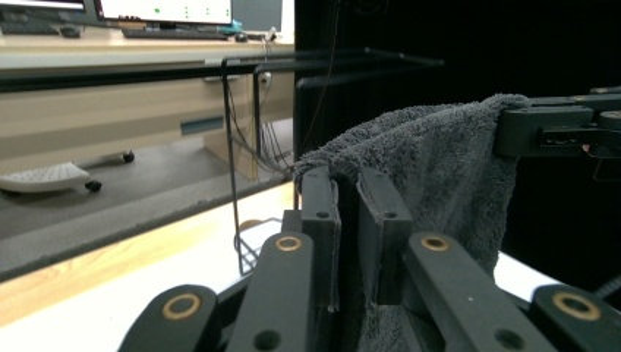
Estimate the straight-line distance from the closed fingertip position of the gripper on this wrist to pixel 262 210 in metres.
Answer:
0.436

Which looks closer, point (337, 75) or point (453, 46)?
point (453, 46)

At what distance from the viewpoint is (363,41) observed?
1405 millimetres

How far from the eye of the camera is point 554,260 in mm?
1119

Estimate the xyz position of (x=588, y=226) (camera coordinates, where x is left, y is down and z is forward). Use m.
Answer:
(-0.896, 0.164, 1.011)

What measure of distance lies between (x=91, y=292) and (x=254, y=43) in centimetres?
136.9

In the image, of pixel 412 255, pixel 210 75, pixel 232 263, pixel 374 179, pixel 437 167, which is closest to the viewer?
pixel 412 255

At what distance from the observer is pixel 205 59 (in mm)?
1345

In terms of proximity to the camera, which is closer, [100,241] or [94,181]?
[100,241]

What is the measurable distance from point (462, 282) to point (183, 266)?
0.405 meters

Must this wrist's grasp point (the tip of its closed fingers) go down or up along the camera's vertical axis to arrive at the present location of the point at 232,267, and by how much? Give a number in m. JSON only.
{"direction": "down", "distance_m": 0.112}

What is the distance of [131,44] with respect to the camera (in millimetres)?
1188

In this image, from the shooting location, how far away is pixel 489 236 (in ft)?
0.572

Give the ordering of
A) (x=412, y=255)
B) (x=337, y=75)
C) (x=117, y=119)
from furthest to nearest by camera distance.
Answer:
(x=337, y=75) → (x=117, y=119) → (x=412, y=255)

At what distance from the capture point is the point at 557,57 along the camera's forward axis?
0.942m

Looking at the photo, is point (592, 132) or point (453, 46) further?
point (453, 46)

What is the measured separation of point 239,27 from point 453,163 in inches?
74.70

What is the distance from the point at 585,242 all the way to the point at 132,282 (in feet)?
4.255

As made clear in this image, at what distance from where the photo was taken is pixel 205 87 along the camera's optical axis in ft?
4.668

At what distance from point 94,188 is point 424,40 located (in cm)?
166.9

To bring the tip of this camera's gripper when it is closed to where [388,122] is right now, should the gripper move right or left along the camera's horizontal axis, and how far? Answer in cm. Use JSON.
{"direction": "right", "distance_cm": 2.4}

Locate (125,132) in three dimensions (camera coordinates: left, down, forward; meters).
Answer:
(0.751, -0.174, 1.286)

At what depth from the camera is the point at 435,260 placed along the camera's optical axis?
0.207 feet

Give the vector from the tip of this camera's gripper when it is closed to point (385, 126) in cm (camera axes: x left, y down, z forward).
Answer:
(-2.2, -2.7, 2.1)

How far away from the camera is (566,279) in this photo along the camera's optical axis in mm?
1108

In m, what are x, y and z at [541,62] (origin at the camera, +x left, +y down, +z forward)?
(-0.718, -0.350, 0.974)

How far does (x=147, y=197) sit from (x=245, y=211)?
1263 mm
